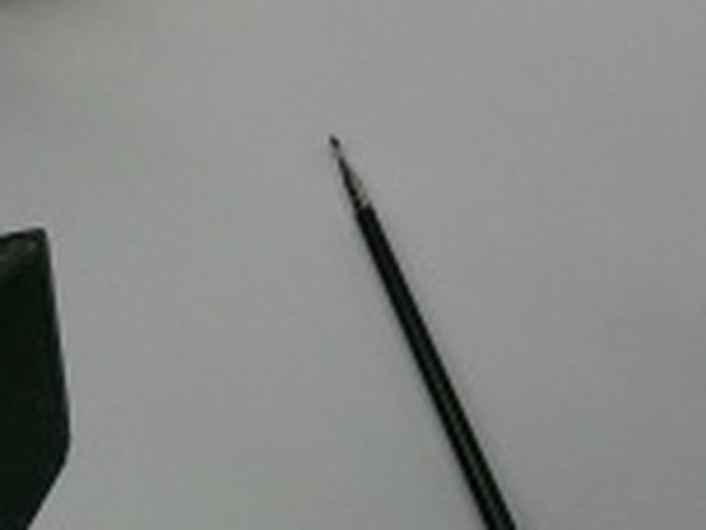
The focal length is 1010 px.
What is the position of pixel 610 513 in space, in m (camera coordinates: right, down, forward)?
(0.054, 0.052, 0.211)

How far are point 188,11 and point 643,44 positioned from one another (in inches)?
6.50

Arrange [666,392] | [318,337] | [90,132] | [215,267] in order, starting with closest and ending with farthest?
[666,392]
[318,337]
[215,267]
[90,132]

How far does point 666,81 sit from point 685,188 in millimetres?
50

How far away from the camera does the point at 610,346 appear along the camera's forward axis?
9.50 inches

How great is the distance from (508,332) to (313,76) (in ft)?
0.42

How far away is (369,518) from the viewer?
219mm

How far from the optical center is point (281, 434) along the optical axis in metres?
0.24

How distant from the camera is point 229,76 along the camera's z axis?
1.119 feet

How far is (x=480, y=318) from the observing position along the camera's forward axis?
9.93 inches

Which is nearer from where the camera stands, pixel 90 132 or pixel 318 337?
pixel 318 337

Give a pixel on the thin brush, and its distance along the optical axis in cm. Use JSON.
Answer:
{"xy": [429, 351], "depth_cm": 24.3}

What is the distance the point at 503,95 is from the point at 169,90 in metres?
0.11

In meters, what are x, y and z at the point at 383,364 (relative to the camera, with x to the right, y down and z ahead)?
(0.008, 0.024, 0.247)

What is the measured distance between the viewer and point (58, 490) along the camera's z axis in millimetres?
234

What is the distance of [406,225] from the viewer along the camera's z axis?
280mm

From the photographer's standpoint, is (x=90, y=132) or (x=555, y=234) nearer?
(x=555, y=234)

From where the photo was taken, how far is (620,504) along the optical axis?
21.2 cm
